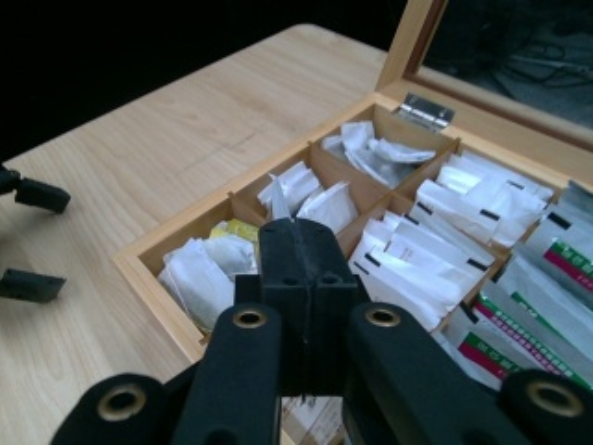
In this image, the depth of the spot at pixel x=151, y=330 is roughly 26.7 cm.
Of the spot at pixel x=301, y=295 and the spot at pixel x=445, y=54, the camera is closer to the spot at pixel x=301, y=295.
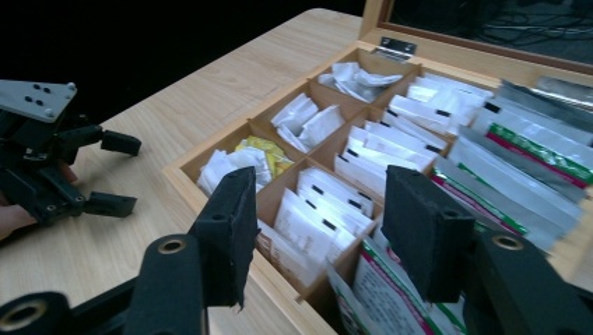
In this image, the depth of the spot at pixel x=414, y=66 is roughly 26.5 cm.
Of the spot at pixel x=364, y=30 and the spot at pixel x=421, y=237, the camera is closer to the spot at pixel x=421, y=237.
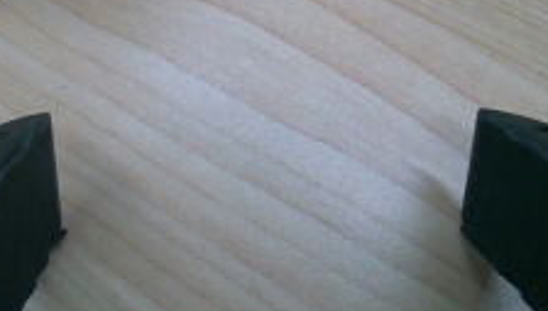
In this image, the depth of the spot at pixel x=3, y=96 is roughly 10.9 cm.
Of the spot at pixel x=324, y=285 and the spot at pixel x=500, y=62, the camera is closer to the spot at pixel x=324, y=285.
